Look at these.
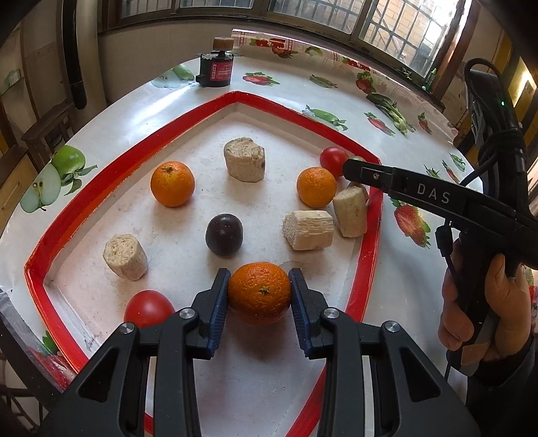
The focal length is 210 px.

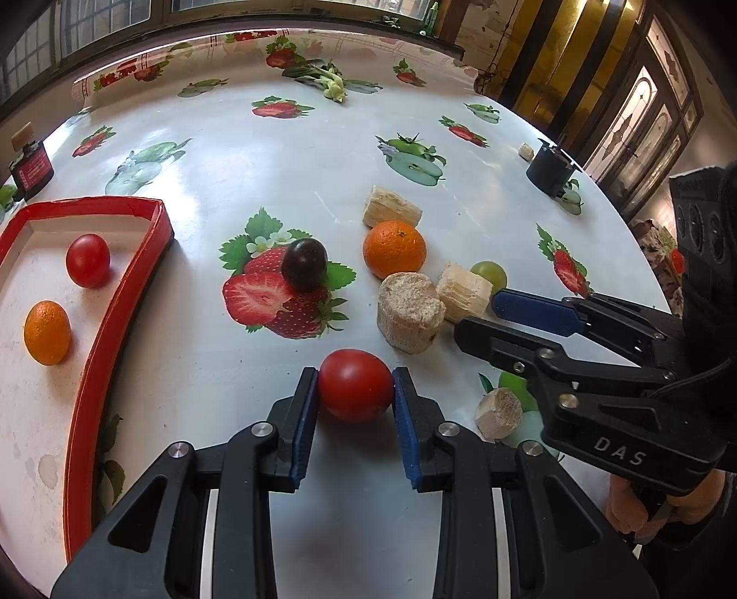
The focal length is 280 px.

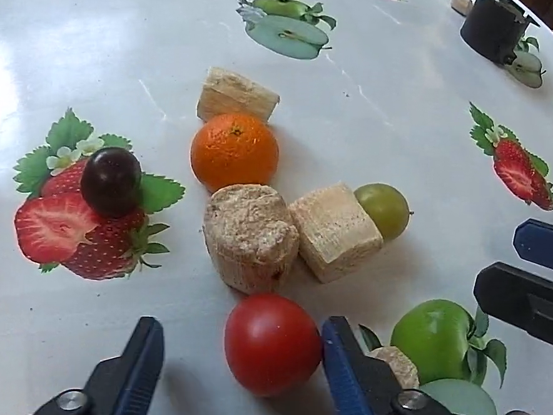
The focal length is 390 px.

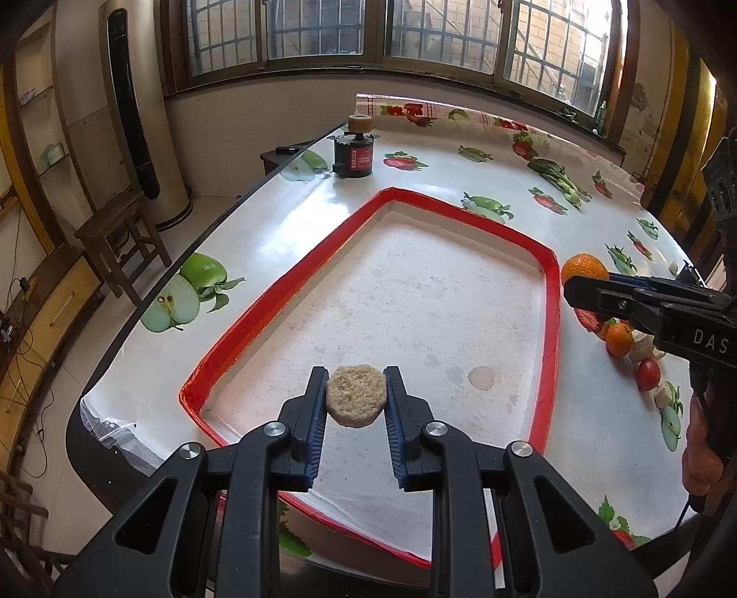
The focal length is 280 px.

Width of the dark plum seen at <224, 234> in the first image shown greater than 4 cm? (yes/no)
No
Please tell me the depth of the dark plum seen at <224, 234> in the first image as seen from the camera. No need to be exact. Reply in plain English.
It's 12 cm away.
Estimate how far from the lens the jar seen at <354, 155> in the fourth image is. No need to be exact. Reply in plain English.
Approximately 36 cm.
